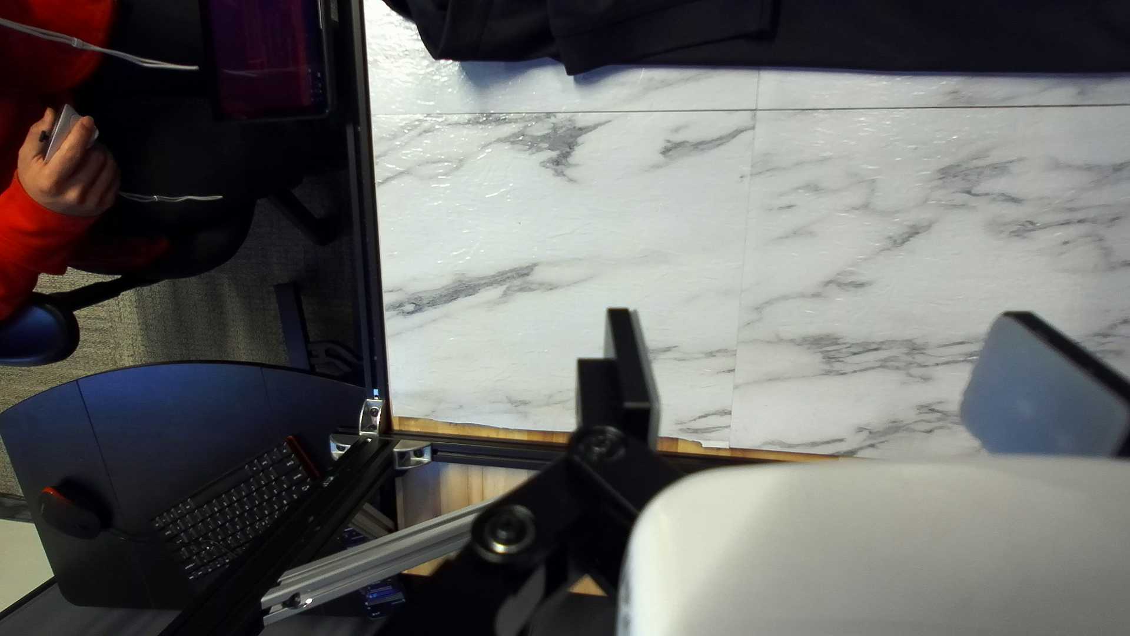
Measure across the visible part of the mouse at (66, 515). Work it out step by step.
Actual size ≈ 9.7 cm
Edges: (39, 498), (96, 535)
Size in pixels = √((96 - 39)² + (535 - 498)²) = 68 px
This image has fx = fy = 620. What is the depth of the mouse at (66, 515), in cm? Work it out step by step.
Depth = focal length · actual size / size in pixels = 620 · 9.7 / 68 = 88.4 cm
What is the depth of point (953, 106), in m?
0.44
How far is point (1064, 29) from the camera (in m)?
0.41
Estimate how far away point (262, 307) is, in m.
1.55
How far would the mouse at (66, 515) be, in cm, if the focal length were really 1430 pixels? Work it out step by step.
Depth = focal length · actual size / size in pixels = 1430 · 9.7 / 68 = 204.0 cm
